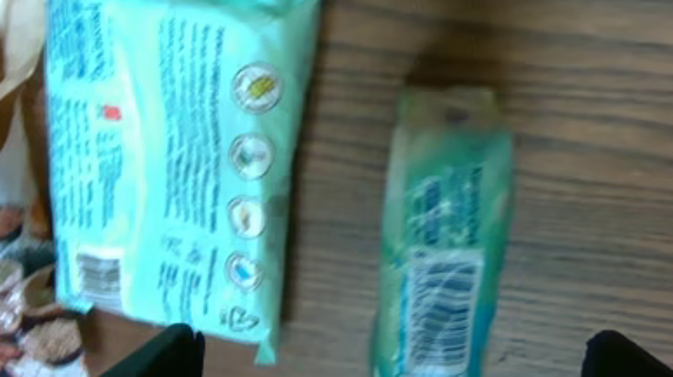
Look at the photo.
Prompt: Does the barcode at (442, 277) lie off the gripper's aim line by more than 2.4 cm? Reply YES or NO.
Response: NO.

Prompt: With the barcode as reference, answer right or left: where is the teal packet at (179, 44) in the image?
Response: Left.

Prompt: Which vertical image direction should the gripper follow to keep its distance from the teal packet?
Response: Down.

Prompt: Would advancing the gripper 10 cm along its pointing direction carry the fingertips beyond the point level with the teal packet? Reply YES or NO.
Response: YES.

